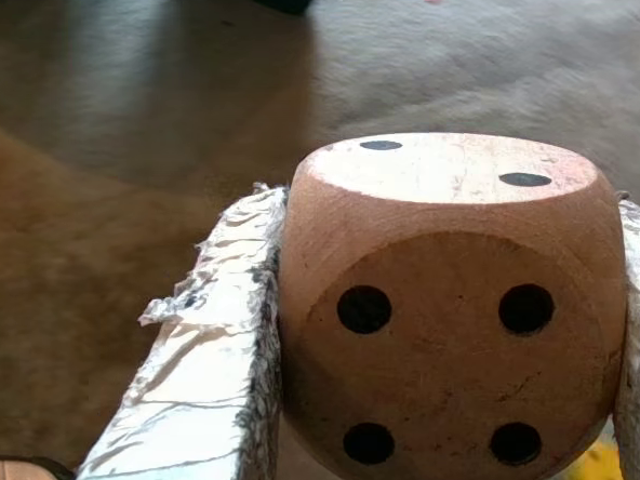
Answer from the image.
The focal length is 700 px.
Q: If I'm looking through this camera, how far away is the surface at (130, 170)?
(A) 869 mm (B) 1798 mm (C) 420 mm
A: A
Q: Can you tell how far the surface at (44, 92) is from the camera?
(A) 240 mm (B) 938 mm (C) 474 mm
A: B
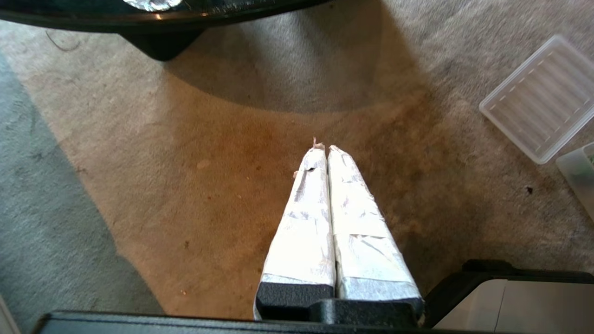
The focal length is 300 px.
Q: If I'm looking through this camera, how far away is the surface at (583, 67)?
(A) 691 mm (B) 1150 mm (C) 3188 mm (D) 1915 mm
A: A
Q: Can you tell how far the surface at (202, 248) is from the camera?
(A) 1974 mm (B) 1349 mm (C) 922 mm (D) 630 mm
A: D
